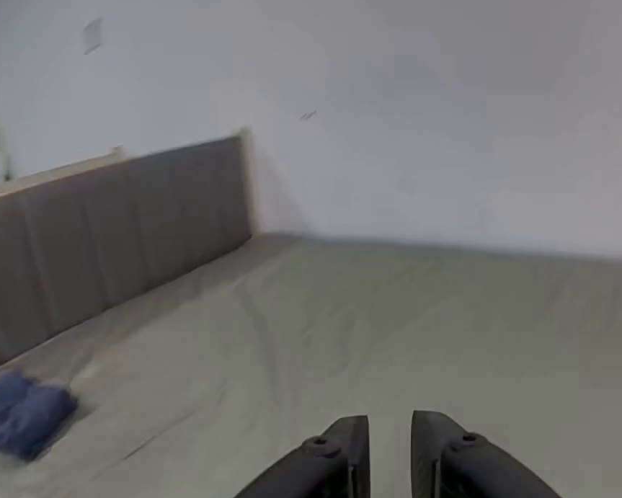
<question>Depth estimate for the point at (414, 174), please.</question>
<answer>1.146m</answer>
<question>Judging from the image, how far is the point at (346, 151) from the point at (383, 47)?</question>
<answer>0.340m</answer>
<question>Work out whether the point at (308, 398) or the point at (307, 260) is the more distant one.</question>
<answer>the point at (307, 260)</answer>
